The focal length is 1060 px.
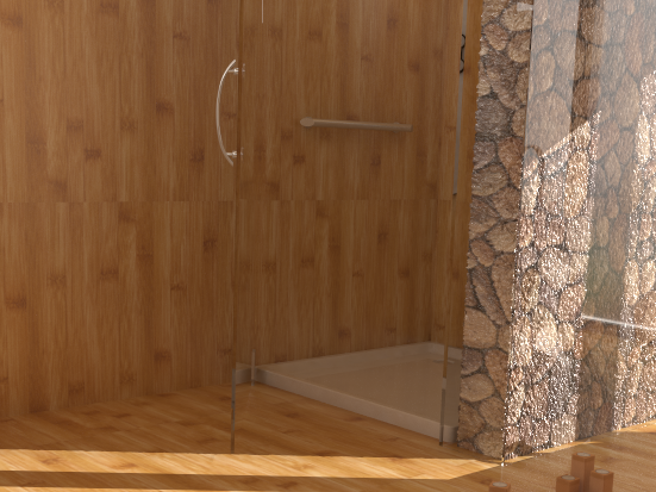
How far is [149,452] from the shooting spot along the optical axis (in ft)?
9.74

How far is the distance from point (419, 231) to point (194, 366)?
1187 mm

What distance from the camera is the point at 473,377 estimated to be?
300cm

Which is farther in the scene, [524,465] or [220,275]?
[220,275]

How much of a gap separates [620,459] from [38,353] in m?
1.81

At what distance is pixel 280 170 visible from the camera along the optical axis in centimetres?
389

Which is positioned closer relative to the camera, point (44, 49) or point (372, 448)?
point (372, 448)

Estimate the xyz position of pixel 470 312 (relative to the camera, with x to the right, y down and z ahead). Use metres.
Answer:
(0.41, 0.19, 3.00)

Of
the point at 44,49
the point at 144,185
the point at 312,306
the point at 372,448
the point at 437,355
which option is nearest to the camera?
the point at 372,448

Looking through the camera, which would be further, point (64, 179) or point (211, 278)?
point (211, 278)

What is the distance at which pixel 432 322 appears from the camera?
4.50 meters

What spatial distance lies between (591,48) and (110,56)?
4.86ft

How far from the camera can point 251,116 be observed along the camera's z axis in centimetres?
327

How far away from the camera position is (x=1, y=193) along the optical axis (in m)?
3.22

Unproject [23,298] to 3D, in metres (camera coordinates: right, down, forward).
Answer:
(-0.93, 0.16, 3.29)

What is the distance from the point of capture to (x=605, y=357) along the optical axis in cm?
320

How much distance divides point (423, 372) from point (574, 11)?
1628 millimetres

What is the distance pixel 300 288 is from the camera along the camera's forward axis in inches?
158

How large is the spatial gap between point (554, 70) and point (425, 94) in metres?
1.48

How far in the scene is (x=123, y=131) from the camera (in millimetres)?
3462

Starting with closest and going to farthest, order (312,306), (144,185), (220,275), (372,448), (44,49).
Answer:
(372,448)
(44,49)
(144,185)
(220,275)
(312,306)

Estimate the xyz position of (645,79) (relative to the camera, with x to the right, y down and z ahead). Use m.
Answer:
(0.96, -0.50, 3.18)

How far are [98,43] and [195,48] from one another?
36 centimetres
